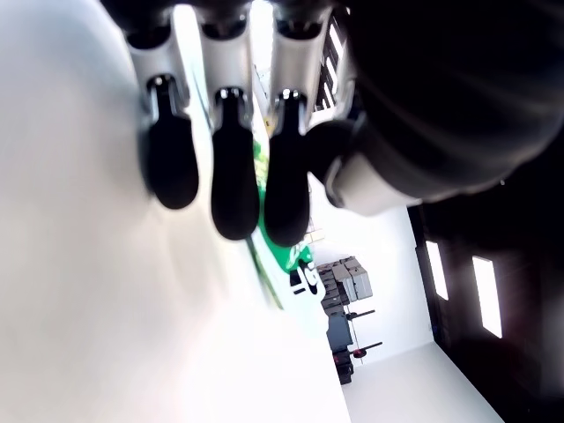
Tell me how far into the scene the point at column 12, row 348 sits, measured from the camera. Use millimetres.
about 38 millimetres
